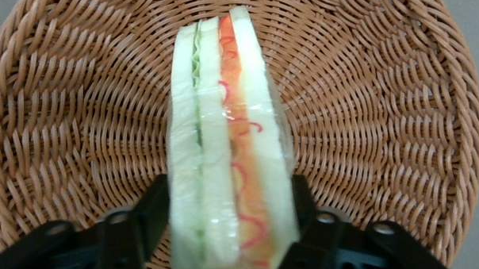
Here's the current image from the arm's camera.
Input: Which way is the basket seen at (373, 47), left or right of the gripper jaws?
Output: I'm going with right.
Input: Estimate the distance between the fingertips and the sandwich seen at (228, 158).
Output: Around 0.047 m, I'd say.
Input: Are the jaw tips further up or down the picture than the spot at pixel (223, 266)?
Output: In the picture, the jaw tips appear further up.
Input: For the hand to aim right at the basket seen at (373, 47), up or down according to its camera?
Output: Move the hand up.
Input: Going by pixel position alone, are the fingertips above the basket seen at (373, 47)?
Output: No.
